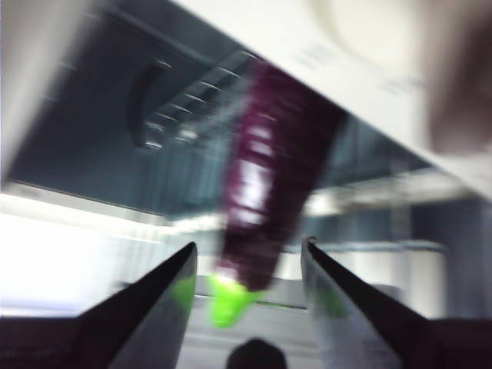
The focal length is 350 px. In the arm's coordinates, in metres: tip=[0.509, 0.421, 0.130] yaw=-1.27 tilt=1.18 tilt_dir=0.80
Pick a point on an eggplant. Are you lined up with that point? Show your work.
Eggplant: at (254, 238)
Where the gripper would land if it went straight down: (264, 254)
Error right in the image ≈ -0.001 m
Error up in the image ≈ 0.006 m
Image right, in the arm's axes = (cos(yaw), sin(yaw)) = (cos(-1.27), sin(-1.27)) = (0.296, -0.955)
Image up, in the arm's axes = (-sin(yaw), cos(yaw)) = (0.955, 0.296)
Move = error right × image right + error up × image up = -0.001 × (0.296, -0.955) + 0.006 × (0.955, 0.296) = (0.005, 0.003) m
New position = tip + move = (0.509, 0.421) + (0.005, 0.003) = (0.514, 0.424) m
Length of the move = √(0.005² + 0.003²) = 0.006 m
Lined up (within 0.02 m)? 0.006 < 0.02, so yes
